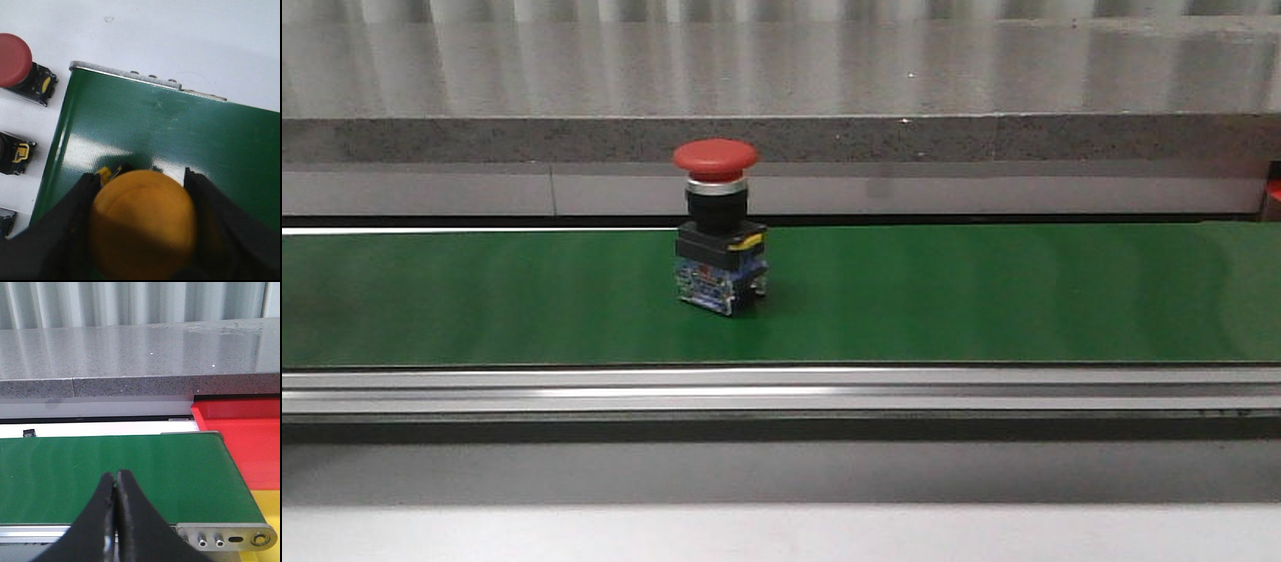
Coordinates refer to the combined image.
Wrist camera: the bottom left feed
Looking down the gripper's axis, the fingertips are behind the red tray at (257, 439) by 33.0 centimeters.
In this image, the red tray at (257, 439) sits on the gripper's right.
